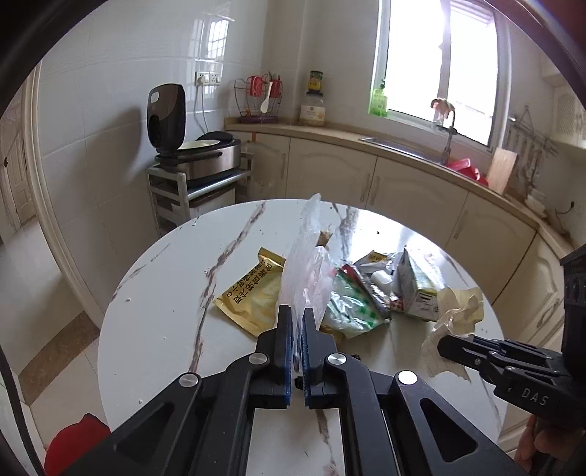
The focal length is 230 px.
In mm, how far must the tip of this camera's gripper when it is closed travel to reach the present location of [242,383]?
64

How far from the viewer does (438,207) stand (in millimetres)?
828

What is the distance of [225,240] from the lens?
435 mm

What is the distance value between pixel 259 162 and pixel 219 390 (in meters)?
1.201

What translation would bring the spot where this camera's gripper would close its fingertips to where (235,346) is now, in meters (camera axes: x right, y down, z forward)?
(-0.067, 0.072, 0.133)

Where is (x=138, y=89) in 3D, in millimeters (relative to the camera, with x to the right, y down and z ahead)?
(-671, -725, 689)

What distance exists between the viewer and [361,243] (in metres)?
0.460

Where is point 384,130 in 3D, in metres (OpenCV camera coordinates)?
(0.550, -0.759, 1.244)

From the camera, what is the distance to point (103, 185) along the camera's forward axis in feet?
2.530

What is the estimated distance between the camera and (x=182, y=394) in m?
0.061

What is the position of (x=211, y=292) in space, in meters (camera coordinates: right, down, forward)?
(-0.117, 0.053, 0.329)

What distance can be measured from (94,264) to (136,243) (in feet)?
0.852

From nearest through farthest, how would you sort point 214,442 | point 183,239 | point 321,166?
point 214,442, point 183,239, point 321,166

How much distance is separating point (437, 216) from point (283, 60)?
1252 millimetres

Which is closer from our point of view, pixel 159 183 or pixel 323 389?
pixel 323 389

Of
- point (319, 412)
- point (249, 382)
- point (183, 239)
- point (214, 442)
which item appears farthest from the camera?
point (183, 239)

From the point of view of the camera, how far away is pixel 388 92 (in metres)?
1.179

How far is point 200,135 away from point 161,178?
373mm

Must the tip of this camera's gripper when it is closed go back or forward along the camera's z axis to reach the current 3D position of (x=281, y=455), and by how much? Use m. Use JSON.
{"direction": "forward", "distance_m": 0.036}

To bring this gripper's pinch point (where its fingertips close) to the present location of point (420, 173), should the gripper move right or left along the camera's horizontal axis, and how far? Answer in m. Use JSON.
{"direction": "right", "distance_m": 0.497}

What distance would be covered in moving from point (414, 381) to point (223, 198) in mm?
1127

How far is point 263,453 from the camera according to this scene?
166 millimetres

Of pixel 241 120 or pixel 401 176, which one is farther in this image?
pixel 241 120

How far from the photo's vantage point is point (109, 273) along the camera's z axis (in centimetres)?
95.4

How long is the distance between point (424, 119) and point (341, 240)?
4.071ft

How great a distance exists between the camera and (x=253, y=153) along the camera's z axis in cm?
113.6
